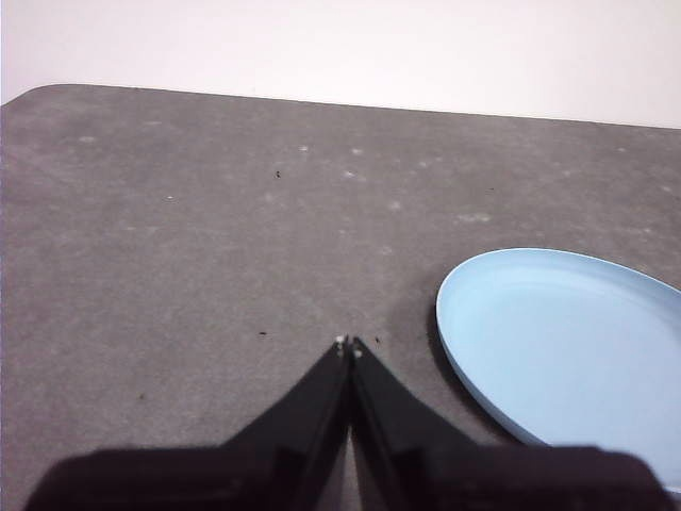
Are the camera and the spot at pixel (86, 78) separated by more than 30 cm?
Yes
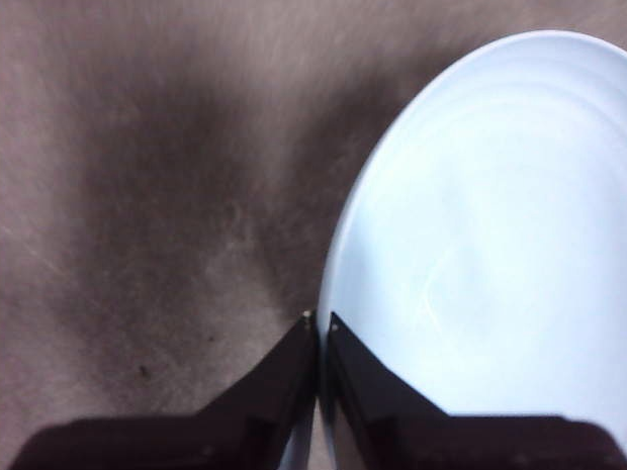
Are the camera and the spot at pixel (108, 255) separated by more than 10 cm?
Yes
